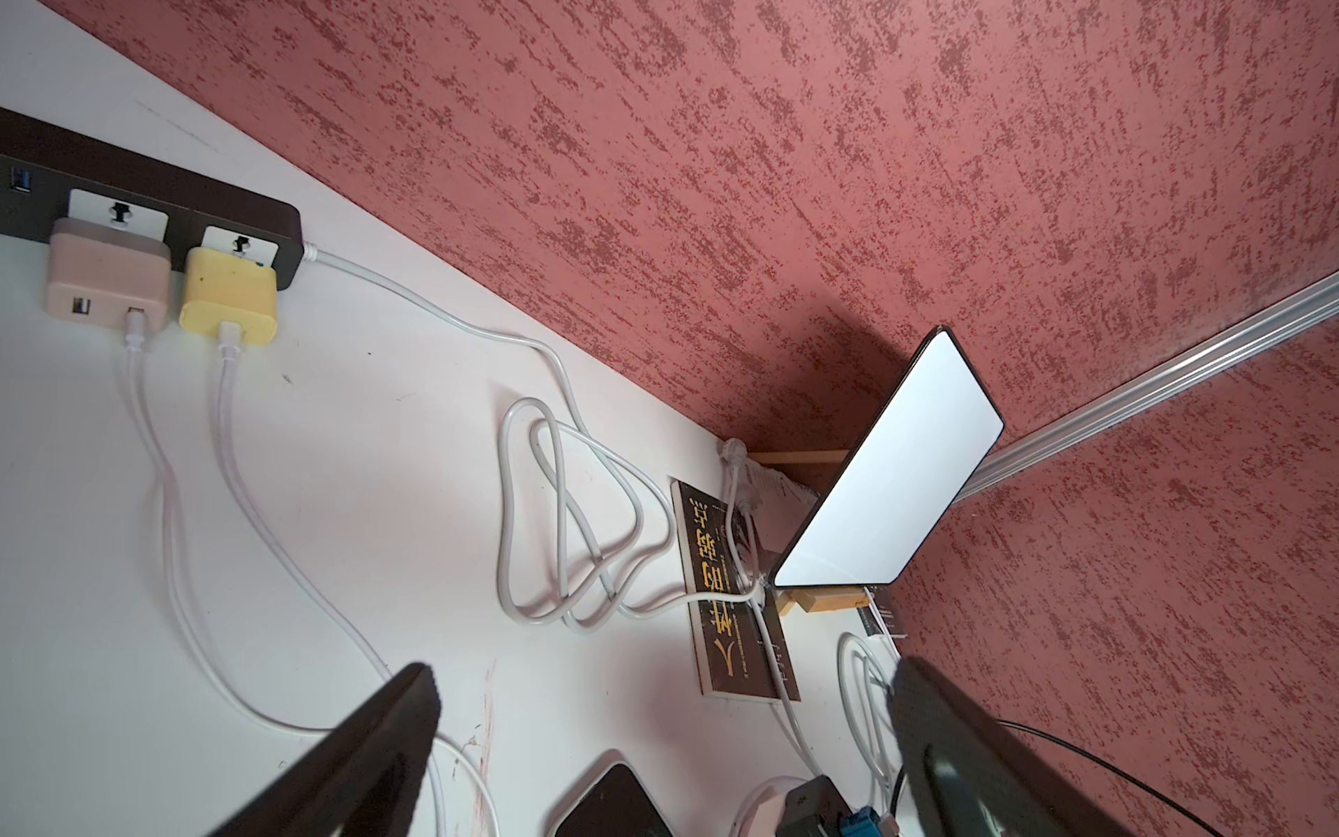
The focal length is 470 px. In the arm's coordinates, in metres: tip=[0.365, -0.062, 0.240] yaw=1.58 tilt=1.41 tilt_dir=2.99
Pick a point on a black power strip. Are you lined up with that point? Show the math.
Black power strip: pixel (182, 187)
Where the gripper would land if lowered vertically: below the image
Gap right in the image ≈ -0.213 m
Gap up in the image ≈ 0.244 m
Image right, in the arm's axes = (cos(yaw), sin(yaw)) = (cos(1.58), sin(1.58)) = (-0.009, 1.000)
Image up, in the arm's axes = (-sin(yaw), cos(yaw)) = (-1.000, -0.009)
Move = gap right × image right + gap up × image up = -0.213 × (-0.009, 1.000) + 0.244 × (-1.000, -0.009) = (-0.242, -0.215) m
Goal = tip + move = (0.365, -0.062) + (-0.242, -0.215) = (0.123, -0.277) m
Length of the move = √((-0.242)² + (-0.215)²) = 0.324 m
Lined up (within 0.02 m)? 0.324 ≥ 0.02, so no
